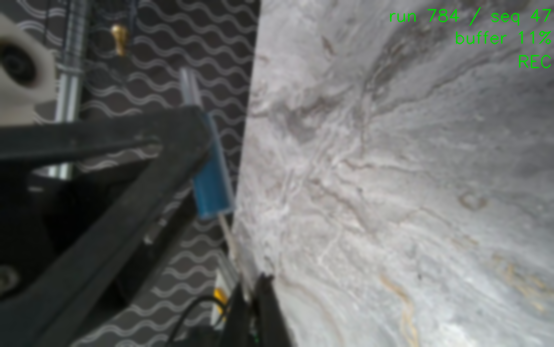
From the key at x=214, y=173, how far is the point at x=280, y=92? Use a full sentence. The distance of the key at x=214, y=173 from the point at x=280, y=92 is about 37.7 cm.
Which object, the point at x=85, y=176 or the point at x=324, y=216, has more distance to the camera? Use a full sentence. Seen from the camera, of the point at x=85, y=176 and the point at x=324, y=216 the further one is the point at x=324, y=216.
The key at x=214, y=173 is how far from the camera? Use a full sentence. From the viewpoint of this photo, the key at x=214, y=173 is 7.5 cm away.
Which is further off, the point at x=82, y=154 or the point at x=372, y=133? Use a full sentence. Measured from the camera, the farther of the point at x=82, y=154 and the point at x=372, y=133 is the point at x=372, y=133.
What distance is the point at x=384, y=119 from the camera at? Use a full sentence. The distance from the camera to the point at x=384, y=119 comes out to 22.9 cm.
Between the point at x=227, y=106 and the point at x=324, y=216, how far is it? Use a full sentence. Between the point at x=324, y=216 and the point at x=227, y=106, the distance is 43.7 cm.
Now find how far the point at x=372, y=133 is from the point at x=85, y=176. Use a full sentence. Taking depth into account, the point at x=85, y=176 and the point at x=372, y=133 are 24.1 cm apart.
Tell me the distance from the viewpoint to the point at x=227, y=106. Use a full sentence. The range from the camera to the point at x=227, y=106 is 60.7 cm.
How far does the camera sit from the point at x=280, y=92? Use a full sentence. Judging by eye, the point at x=280, y=92 is 42.2 cm from the camera.
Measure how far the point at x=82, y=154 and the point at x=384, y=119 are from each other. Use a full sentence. From the point at x=82, y=154 to the point at x=384, y=119 it is 23.8 cm.
